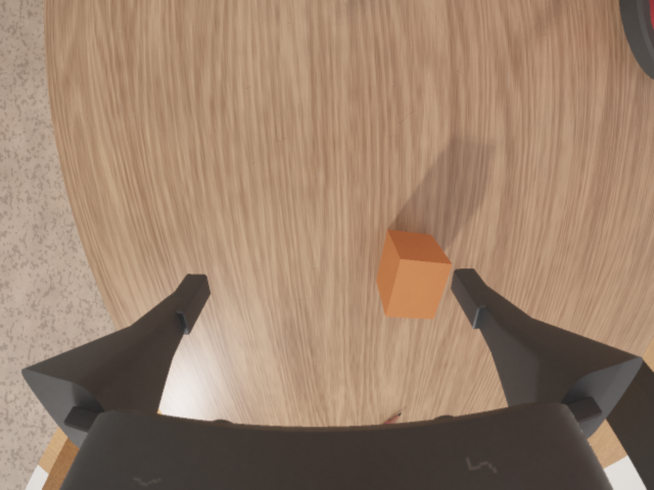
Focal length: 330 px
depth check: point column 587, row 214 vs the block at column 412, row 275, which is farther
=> point column 587, row 214
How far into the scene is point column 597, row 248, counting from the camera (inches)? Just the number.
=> 7.7
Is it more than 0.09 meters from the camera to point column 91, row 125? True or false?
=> True
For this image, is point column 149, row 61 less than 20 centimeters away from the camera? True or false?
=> True
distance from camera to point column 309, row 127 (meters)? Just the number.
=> 0.162
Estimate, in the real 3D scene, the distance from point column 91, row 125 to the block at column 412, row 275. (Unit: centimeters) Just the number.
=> 20.3
